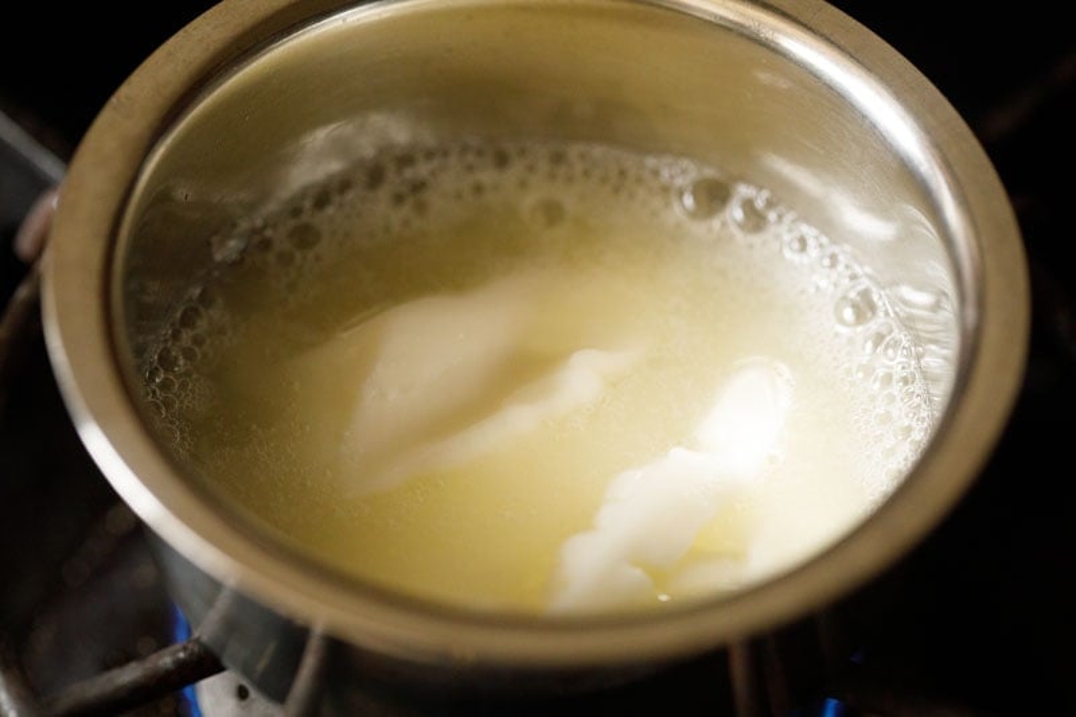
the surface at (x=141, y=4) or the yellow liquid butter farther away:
the surface at (x=141, y=4)
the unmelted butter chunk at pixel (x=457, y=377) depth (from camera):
28.6cm
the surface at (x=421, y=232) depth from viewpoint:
30.9cm
